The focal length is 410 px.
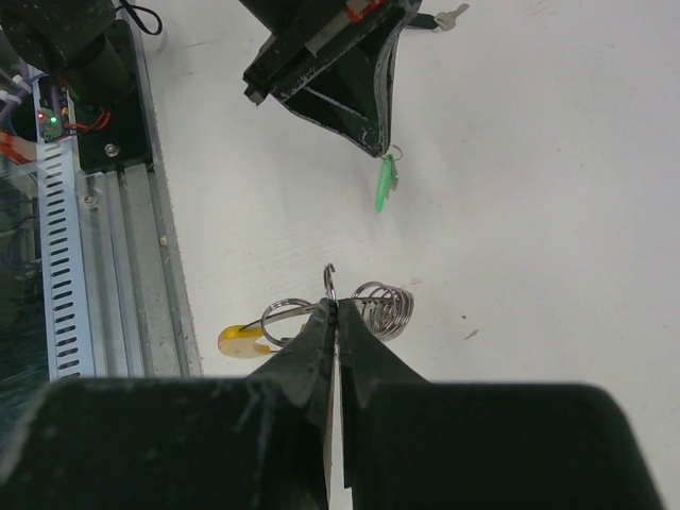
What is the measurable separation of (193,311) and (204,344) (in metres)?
0.032

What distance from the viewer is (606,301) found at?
37.3 cm

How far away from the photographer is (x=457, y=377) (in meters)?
0.350

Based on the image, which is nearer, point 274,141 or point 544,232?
point 544,232

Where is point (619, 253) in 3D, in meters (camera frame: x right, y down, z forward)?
(0.264, -0.004, 0.389)

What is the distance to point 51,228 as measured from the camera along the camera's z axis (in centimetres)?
39.8

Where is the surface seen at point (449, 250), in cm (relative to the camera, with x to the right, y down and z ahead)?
(10.2, -0.7, 39.0)

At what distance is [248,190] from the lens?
410 mm

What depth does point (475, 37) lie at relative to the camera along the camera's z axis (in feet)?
1.578

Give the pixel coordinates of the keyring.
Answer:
(383, 306)

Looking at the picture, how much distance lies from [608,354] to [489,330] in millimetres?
104

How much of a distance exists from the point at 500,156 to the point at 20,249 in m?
0.498

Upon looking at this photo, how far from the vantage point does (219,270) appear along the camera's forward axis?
38.2 cm

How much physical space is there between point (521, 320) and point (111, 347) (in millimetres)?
362

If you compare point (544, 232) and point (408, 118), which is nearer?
point (544, 232)

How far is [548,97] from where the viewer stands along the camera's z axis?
0.452 meters

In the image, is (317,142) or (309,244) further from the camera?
(317,142)

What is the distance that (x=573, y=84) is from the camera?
458 mm
